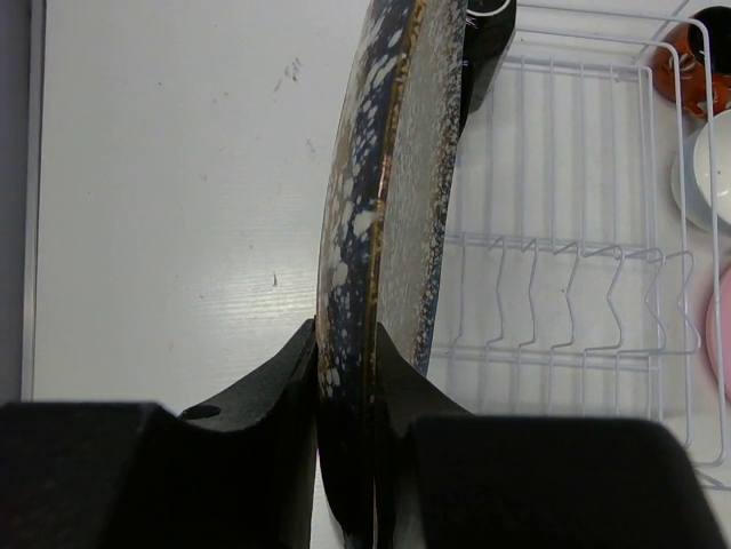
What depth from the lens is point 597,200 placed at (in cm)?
44.9

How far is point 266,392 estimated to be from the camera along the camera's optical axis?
8.5cm

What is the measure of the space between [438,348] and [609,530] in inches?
15.55

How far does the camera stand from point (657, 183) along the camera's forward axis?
1.490 ft

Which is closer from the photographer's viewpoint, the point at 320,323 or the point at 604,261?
the point at 320,323

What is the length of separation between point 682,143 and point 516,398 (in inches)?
11.36

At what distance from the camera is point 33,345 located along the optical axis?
1.307ft

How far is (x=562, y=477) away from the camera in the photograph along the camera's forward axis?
31mm

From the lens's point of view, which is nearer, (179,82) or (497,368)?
(497,368)

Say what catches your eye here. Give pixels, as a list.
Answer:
- wire dish rack [571, 263]
- grey speckled plate [388, 183]

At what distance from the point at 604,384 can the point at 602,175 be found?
20.9cm

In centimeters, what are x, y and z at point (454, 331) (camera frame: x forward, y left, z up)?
(42.0, -8.5, -5.0)

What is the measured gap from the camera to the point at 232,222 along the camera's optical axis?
0.421 metres

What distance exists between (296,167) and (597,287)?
12.50 inches

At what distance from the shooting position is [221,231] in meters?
0.419

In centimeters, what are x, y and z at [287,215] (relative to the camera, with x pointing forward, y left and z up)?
(42.7, 7.3, 5.9)

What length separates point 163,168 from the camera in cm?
43.0

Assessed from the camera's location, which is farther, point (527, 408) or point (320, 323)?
point (527, 408)
